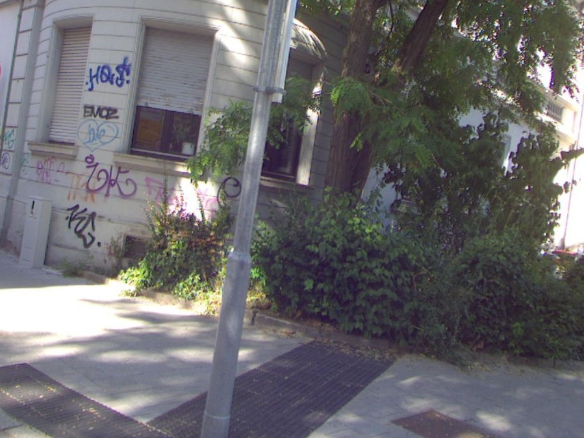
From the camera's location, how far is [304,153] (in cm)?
1007

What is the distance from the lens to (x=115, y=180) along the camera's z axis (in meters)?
8.89

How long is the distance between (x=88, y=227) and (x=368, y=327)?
4.21 m

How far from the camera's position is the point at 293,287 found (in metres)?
7.32

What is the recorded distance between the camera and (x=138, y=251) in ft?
29.6

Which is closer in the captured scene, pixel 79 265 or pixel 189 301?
pixel 189 301

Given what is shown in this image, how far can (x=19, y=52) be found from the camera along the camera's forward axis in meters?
10.5

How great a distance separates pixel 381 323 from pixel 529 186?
3118 millimetres

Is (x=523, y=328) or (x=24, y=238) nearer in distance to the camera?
(x=523, y=328)

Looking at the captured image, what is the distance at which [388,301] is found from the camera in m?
7.26

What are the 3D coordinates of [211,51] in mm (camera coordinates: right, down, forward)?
(-1171, -2326, 9090)

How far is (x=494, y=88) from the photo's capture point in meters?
9.10

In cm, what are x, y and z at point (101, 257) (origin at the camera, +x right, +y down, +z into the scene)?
(-271, 52, 885)

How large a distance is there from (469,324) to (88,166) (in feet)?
18.0

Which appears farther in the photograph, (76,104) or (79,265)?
(76,104)

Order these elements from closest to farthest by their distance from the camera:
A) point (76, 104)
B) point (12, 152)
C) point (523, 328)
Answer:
point (523, 328)
point (76, 104)
point (12, 152)

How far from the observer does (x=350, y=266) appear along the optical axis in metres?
7.19

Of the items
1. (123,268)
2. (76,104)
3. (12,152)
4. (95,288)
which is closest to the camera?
(95,288)

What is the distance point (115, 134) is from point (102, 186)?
75 centimetres

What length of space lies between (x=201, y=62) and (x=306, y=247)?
337 cm

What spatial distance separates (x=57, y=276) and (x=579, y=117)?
15.5m

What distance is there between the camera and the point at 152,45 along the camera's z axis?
9.06 m

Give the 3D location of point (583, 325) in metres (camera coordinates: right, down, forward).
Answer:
(3.37, 1.20, 8.04)
